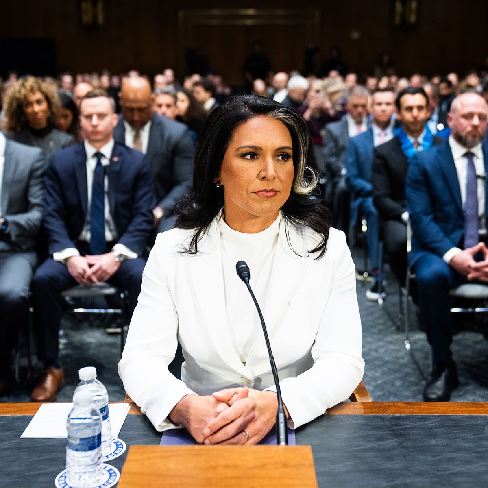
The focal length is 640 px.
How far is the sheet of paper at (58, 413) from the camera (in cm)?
137.8
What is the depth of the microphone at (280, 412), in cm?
130.0
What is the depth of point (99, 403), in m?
1.349
